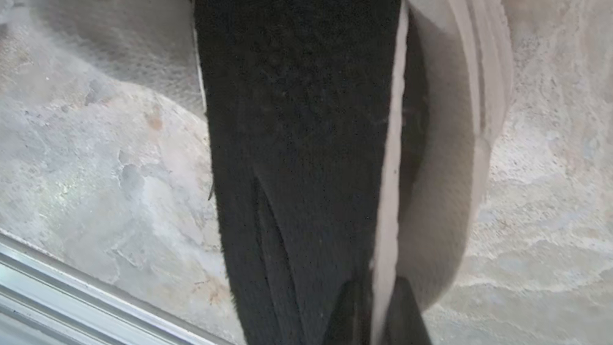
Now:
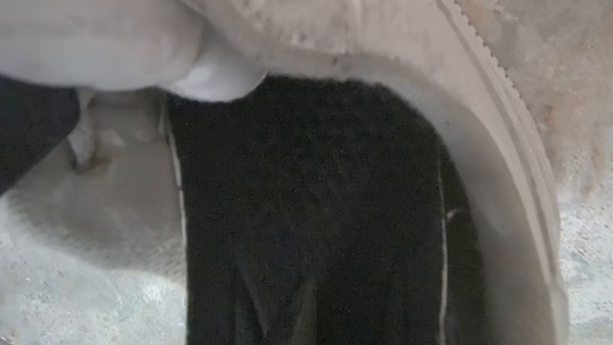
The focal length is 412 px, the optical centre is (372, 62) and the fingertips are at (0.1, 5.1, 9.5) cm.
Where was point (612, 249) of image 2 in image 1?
[505, 124]
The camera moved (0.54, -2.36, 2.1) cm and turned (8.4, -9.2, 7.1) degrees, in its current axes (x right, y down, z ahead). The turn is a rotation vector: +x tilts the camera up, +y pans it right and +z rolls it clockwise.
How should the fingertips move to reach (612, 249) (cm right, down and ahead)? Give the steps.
Match in image 1: (505, 124)
Lens distortion: small, but non-square pixels can throw off triangulation
Depth ≈ 17.0 cm
Right of the camera ≈ 9.9 cm
Down from the camera ≈ 7.2 cm
Offset = (right, down, depth) - fingertips = (9.9, 7.2, 17.0) - (0.1, 5.1, 9.5) = (9.8, 2.1, 7.5) cm
Would closing now pinch that exact spot? no
